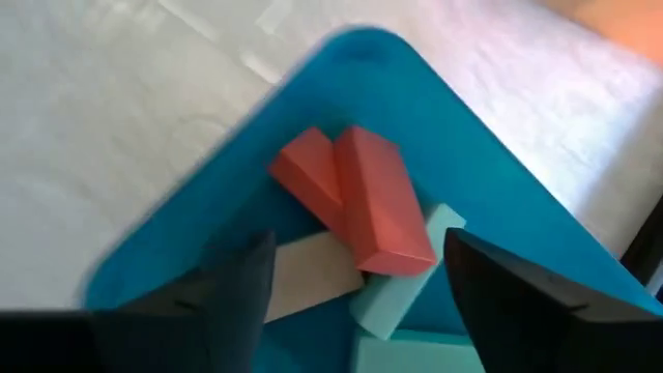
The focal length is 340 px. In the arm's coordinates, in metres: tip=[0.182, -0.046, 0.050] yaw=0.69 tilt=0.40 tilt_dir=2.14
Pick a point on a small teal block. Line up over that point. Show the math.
Small teal block: pixel (380, 305)
Going straight down, the gripper lands at: (345, 227)
Gap right in the image ~ 0.010 m
Gap up in the image ~ -0.027 m
Image right, in the arm's axes = (cos(yaw), sin(yaw)) = (cos(0.69), sin(0.69)) = (0.771, 0.637)
Image up, in the arm's axes = (-sin(yaw), cos(yaw)) = (-0.637, 0.771)
Move = gap right * image right + gap up * image up = 0.010 * (0.771, 0.637) + (-0.027) * (-0.637, 0.771) = (0.025, -0.014) m
Target = tip + move = (0.182, -0.046) + (0.025, -0.014) = (0.207, -0.060) m
Length of the move = sqrt(0.025**2 + (-0.014)**2) = 0.029 m
Lined up before moving (within 0.02 m)? 0.029 >= 0.02, so no
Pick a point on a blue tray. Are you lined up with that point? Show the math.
Blue tray: pixel (514, 216)
Going straight down, the gripper lands at: (345, 227)
Gap right in the image ~ 0.060 m
Gap up in the image ~ 0.008 m
Image right, in the arm's axes = (cos(yaw), sin(yaw)) = (cos(0.69), sin(0.69)) = (0.771, 0.637)
Image up, in the arm's axes = (-sin(yaw), cos(yaw)) = (-0.637, 0.771)
Move = gap right * image right + gap up * image up = 0.060 * (0.771, 0.637) + 0.008 * (-0.637, 0.771) = (0.041, 0.044) m
Target = tip + move = (0.182, -0.046) + (0.041, 0.044) = (0.223, -0.002) m
Length of the move = sqrt(0.041**2 + 0.044**2) = 0.060 m
Lined up (within 0.02 m)? 0.060 >= 0.02, so no
